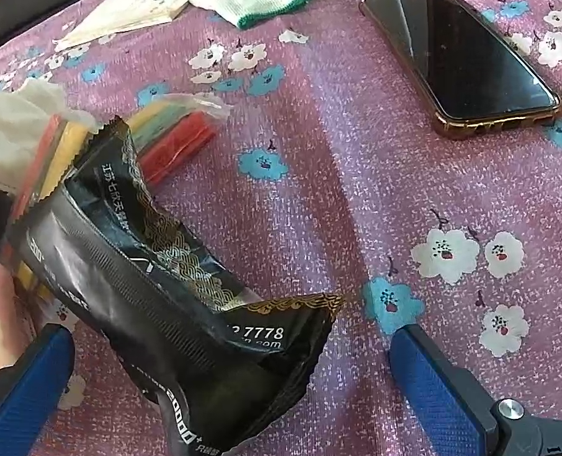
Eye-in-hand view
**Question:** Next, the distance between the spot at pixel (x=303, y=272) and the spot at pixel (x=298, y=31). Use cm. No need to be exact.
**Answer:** Around 18 centimeters

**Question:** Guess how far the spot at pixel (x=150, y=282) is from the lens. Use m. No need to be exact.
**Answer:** Around 0.10 meters

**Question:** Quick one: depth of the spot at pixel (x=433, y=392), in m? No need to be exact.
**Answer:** Around 0.09 meters

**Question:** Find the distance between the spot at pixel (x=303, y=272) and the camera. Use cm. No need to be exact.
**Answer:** Around 14 centimeters

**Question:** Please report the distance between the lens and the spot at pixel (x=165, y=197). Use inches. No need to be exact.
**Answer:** Around 7 inches

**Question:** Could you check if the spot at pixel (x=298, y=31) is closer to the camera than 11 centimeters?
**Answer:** Nope

